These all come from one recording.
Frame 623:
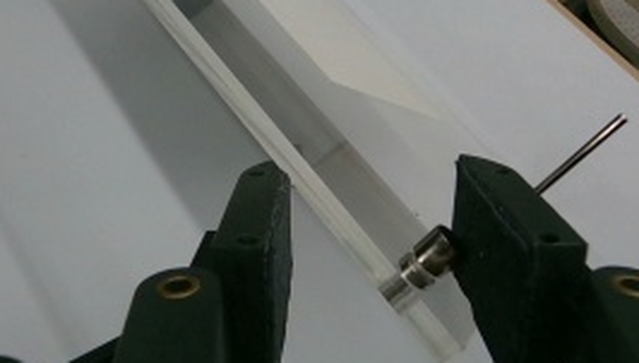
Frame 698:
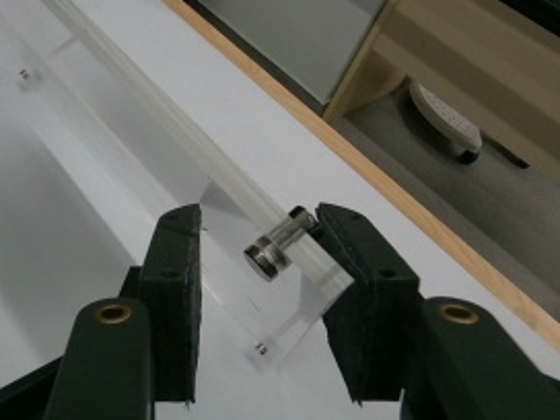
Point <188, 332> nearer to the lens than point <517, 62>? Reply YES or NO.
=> YES
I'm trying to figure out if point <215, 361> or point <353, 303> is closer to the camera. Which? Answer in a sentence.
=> For point <215, 361> versus point <353, 303>, closer to the camera is point <353, 303>.
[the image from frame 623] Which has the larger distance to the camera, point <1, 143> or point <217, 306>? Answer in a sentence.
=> Comparing how far point <1, 143> and point <217, 306> are from the camera, the farther is point <1, 143>.
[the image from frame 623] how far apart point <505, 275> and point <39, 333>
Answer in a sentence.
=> The distance from point <505, 275> to point <39, 333> is 16.8 cm.
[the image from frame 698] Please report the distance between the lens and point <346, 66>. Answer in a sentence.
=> Point <346, 66> is at a depth of 153.0 cm.
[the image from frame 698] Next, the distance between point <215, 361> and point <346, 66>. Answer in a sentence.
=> The vector from point <215, 361> to point <346, 66> has a length of 140.0 cm.
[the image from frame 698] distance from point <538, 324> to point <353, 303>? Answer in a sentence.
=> The Euclidean distance from point <538, 324> to point <353, 303> measures 44.3 cm.
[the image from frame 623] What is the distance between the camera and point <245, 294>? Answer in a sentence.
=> Looking through the camera, point <245, 294> is about 7.5 cm away.
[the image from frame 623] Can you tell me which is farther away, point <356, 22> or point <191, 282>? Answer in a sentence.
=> Ranking point <356, 22> and point <191, 282> by depth, the farther comes out as point <356, 22>.
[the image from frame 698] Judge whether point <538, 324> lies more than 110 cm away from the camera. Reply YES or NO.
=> NO
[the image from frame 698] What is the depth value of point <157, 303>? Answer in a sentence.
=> The depth of point <157, 303> is 7.3 cm.
